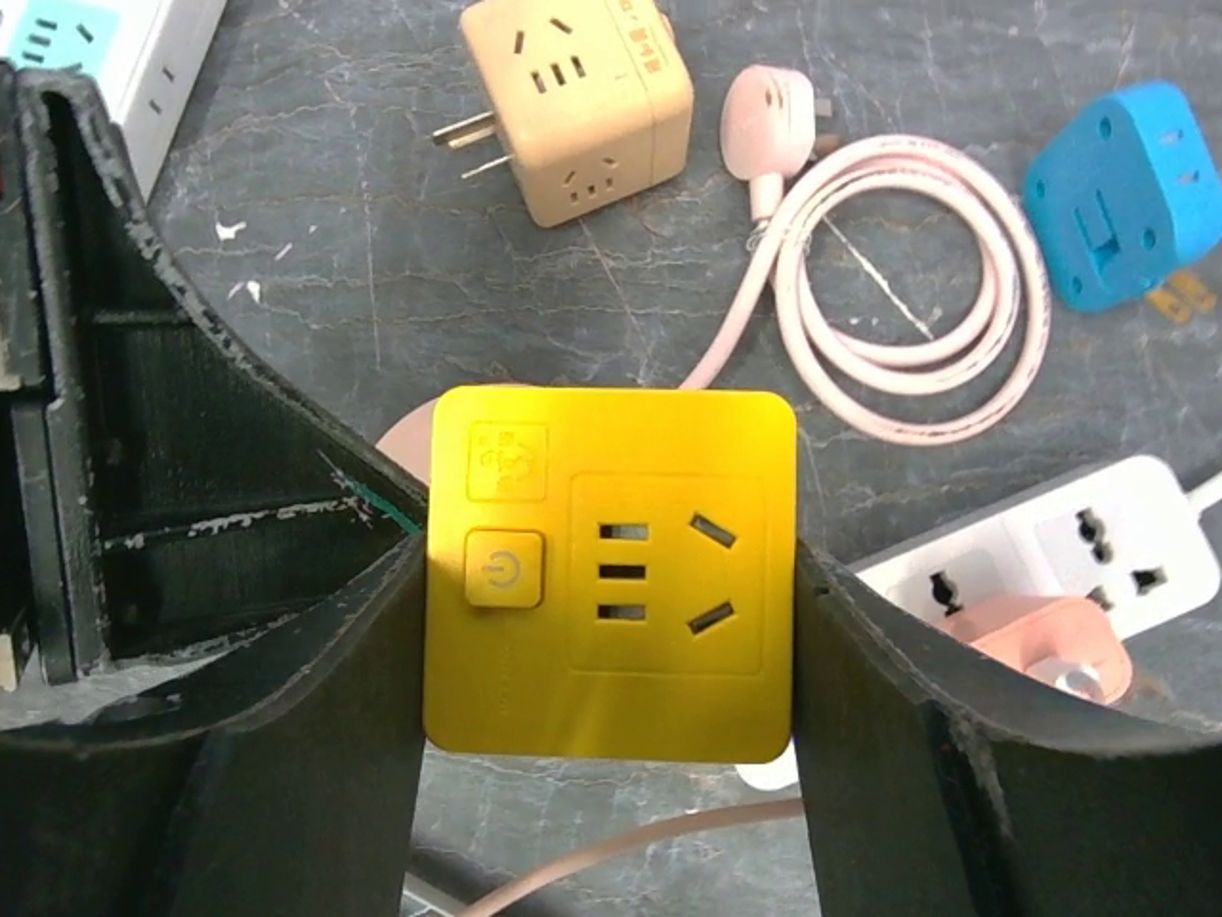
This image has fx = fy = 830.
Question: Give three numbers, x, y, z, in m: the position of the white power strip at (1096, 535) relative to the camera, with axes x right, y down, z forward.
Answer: [0.147, 0.023, 0.252]

